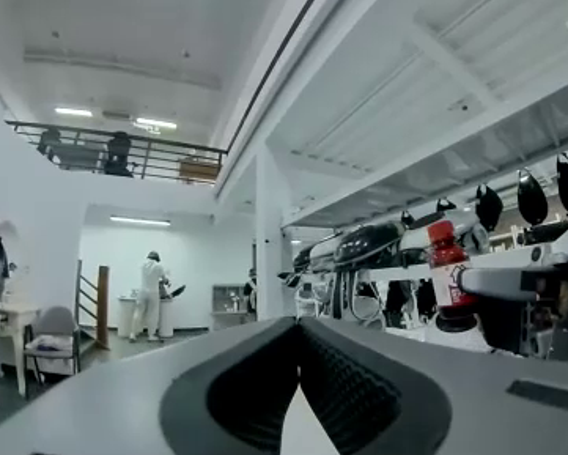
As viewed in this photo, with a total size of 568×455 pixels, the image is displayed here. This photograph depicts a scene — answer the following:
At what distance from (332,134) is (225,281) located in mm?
4142

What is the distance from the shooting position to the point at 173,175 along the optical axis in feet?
15.32

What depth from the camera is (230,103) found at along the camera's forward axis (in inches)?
233.02

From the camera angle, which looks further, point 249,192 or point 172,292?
point 172,292

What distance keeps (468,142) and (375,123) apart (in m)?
1.77

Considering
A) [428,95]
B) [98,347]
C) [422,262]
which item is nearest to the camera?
[422,262]

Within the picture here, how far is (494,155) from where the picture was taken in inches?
29.93

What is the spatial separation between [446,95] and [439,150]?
165.9 centimetres

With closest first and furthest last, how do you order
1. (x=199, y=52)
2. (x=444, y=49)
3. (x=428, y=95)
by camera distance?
(x=444, y=49), (x=428, y=95), (x=199, y=52)

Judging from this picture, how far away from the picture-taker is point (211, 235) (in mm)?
5449

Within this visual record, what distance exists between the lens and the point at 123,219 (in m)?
4.56

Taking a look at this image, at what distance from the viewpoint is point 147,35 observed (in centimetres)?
382.9

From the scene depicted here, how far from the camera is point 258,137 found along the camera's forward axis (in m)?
2.28

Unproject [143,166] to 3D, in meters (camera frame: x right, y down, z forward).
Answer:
(-2.670, -1.116, 4.080)

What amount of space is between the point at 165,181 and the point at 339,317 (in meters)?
3.96

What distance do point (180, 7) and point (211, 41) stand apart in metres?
1.03

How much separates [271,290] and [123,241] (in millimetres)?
4370

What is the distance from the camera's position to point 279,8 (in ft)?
10.38

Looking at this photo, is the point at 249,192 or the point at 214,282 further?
the point at 214,282

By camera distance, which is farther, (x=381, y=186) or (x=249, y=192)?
(x=249, y=192)

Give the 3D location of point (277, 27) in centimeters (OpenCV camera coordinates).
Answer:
(-14.3, -323.2, 308.6)

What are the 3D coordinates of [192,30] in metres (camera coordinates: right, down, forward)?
(-2.001, -4.089, 3.885)

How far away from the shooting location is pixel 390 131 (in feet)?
7.70
